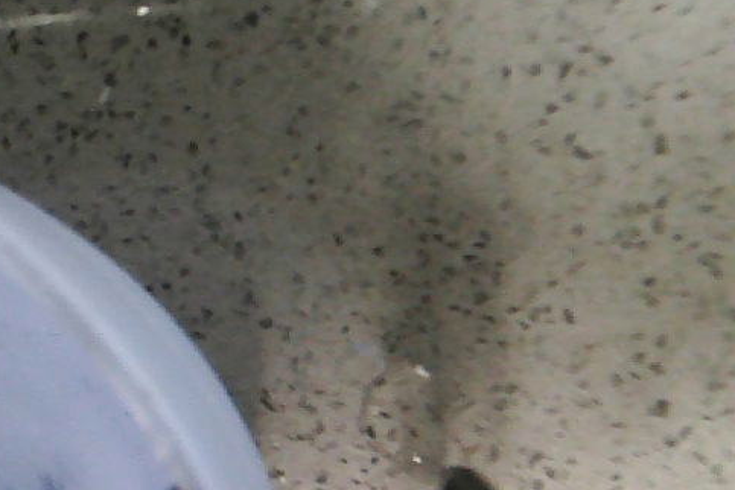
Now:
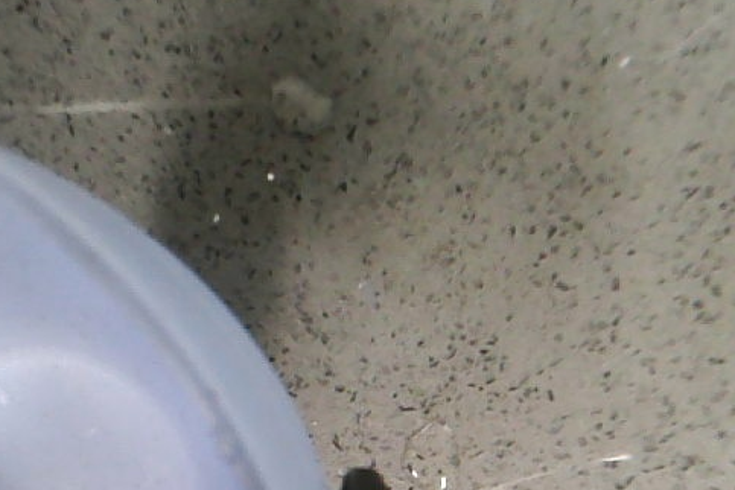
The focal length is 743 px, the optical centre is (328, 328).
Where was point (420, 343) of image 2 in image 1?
[379, 251]
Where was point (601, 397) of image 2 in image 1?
[643, 316]
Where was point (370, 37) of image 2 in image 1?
out of view
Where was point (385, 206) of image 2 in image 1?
[318, 48]
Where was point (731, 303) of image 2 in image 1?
out of view
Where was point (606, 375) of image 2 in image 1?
[649, 282]
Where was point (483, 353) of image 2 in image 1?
[469, 261]
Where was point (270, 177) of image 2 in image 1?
[145, 14]
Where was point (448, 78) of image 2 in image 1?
out of view
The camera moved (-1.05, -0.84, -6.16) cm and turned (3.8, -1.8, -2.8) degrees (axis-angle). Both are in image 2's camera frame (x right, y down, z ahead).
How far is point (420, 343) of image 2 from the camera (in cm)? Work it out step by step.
Same point in image 1: (379, 251)
Lens distortion: small
Without the rotation = (379, 251) rotated by (-3.8, 1.8, 2.8) degrees = (405, 304)
Shift in y = 304 - 343 = -39 px
Pixels from centre = 304 - 328 = -24 px
Depth = (focal length * move down - pixels from centre * move ahead) / shift = (743 * (-0.84) - (-24) * (-6.16)) / (-39) = (-624.12 - 147.84) / (-39) = -771.96 / (-39) = 19.8 cm
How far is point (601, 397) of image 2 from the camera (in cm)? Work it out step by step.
Same point in image 1: (643, 316)
Lens distortion: small
Without the rotation = (643, 316) rotated by (-3.8, 1.8, 2.8) degrees = (671, 382)
Shift in x = 671 - 601 = 70 px
Pixels from centre = 671 - 328 = 343 px
Depth = (focal length * move right - pixels from centre * move ahead) / shift = (743 * (-1.05) - 343 * (-6.16)) / 70 = (-780.15 - (-2112.88)) / 70 = 1332.73 / 70 = 19.0 cm
